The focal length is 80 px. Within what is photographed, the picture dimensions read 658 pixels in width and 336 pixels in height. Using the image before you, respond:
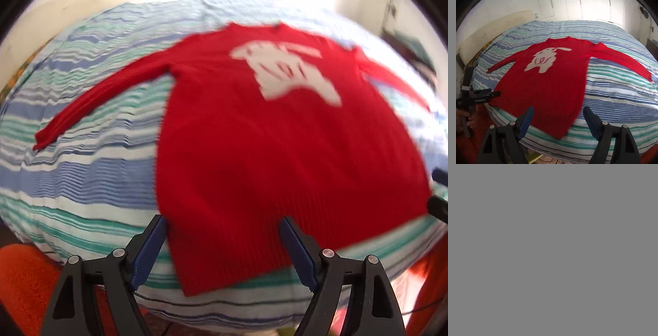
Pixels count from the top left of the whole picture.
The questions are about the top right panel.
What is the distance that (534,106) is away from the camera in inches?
7.05

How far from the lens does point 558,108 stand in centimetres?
16.6

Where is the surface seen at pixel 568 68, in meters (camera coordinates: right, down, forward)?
(0.033, -0.058, 0.244)

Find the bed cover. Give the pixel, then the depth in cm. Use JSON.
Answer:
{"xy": [613, 90], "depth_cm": 16.3}

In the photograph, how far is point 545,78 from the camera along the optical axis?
0.235m

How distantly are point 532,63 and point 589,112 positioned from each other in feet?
0.964

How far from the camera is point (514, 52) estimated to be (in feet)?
1.613

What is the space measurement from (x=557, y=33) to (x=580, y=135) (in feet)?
2.376

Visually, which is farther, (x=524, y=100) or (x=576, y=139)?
(x=524, y=100)

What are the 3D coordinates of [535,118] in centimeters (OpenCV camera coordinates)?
(-5.1, 7.3, 15.9)

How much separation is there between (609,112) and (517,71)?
1.147 ft

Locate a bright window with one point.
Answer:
(582, 11)

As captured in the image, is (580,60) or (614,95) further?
(580,60)

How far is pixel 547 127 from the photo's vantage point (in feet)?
0.468

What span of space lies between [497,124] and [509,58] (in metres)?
0.431

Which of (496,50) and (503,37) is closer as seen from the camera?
(496,50)

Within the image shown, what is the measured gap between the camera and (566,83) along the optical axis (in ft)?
0.674

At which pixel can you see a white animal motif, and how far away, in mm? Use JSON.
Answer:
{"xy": [543, 60], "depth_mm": 305}

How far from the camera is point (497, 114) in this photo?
18.8cm

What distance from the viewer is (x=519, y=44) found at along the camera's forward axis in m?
0.598
